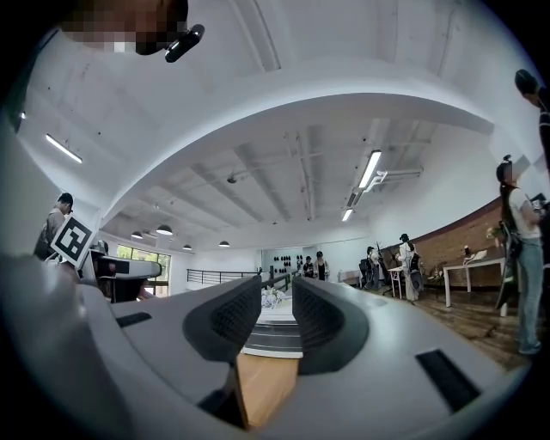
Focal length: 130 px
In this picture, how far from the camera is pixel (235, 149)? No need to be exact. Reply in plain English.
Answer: From the lens, pixel (235, 149) is about 260 cm away.
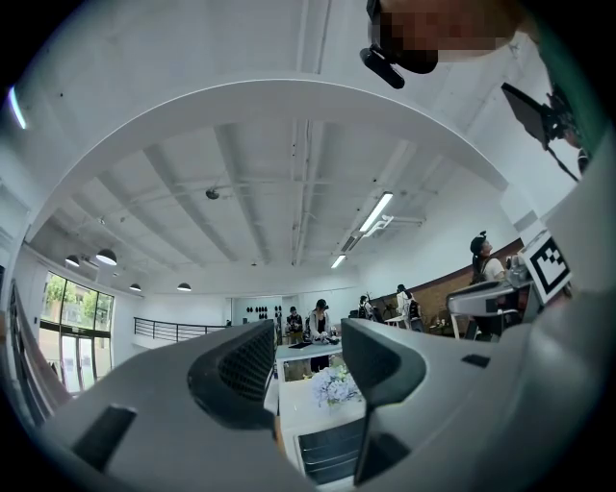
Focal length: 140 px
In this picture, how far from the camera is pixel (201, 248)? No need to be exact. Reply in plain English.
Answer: From the lens, pixel (201, 248) is about 475 cm away.
